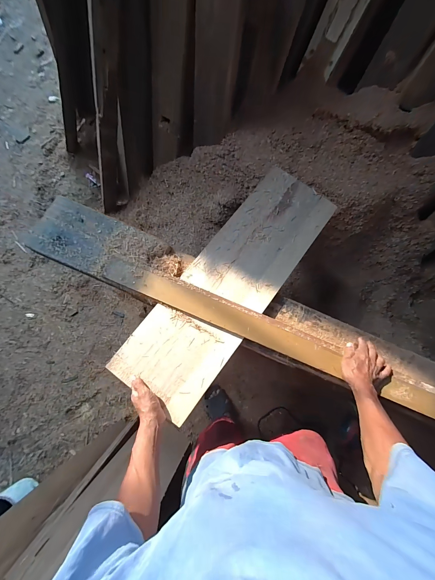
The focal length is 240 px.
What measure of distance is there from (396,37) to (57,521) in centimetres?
167.6

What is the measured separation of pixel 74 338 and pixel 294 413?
129.6 centimetres

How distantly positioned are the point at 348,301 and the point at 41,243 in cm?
118.0

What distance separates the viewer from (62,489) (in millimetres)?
863

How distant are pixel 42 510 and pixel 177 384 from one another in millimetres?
711

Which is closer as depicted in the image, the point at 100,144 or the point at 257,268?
the point at 257,268

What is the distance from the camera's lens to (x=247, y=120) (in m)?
0.905

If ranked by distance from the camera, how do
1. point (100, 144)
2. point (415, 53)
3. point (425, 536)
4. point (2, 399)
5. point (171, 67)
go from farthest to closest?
point (2, 399) → point (100, 144) → point (171, 67) → point (415, 53) → point (425, 536)

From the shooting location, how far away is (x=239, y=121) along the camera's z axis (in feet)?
2.992

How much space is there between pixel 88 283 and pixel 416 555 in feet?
5.281

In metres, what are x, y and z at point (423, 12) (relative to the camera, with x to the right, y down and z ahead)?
(0.510, -0.684, 0.637)

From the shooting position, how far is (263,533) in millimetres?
249

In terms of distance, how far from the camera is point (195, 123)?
92.4cm

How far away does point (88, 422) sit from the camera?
4.111ft

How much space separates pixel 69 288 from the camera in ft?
4.809

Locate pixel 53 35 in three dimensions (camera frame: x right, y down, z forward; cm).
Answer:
(-74.0, -114.6, 116.7)

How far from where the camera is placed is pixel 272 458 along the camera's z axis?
54.6 centimetres

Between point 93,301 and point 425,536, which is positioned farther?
point 93,301

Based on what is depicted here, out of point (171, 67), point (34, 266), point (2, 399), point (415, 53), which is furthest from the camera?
point (34, 266)

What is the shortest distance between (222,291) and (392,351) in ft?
1.778

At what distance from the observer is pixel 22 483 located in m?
1.141

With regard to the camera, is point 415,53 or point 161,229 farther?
point 161,229

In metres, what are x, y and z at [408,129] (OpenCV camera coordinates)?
(0.602, -0.502, 0.790)
